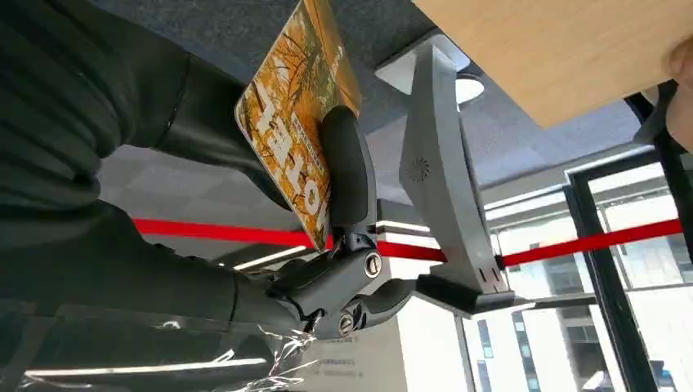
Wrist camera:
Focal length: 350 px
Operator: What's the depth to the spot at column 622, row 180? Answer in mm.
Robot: It's 2942 millimetres away.
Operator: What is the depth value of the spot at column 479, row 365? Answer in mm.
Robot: The depth is 3449 millimetres.
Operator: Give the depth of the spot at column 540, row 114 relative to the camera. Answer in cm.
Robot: About 50.3 centimetres from the camera.
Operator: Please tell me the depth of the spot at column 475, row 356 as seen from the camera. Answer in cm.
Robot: Roughly 347.6 centimetres from the viewpoint.
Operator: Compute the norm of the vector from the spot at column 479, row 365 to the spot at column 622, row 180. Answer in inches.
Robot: I'd say 83.5 inches.
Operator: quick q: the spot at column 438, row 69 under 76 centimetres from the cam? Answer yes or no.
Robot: no
